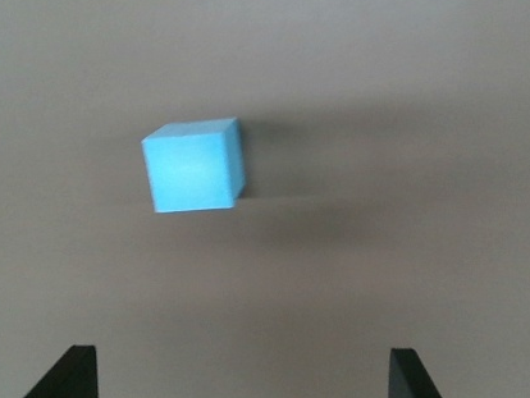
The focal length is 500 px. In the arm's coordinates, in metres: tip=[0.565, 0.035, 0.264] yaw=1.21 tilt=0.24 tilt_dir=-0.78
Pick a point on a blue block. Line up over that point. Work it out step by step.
Blue block: pixel (193, 161)
Where the gripper would land: (295, 145)
Error right in the image ~ -0.073 m
Error up in the image ~ 0.003 m
Image right, in the arm's axes = (cos(yaw), sin(yaw)) = (cos(1.21), sin(1.21)) = (0.353, 0.936)
Image up, in the arm's axes = (-sin(yaw), cos(yaw)) = (-0.936, 0.353)
Move = error right * image right + error up * image up = -0.073 * (0.353, 0.936) + 0.003 * (-0.936, 0.353) = (-0.029, -0.067) m
Goal = tip + move = (0.565, 0.035) + (-0.029, -0.067) = (0.536, -0.032) m
Length of the move = sqrt((-0.029)**2 + (-0.067)**2) = 0.073 m
Lined up before the move (within 0.02 m)? 0.073 >= 0.02, so no
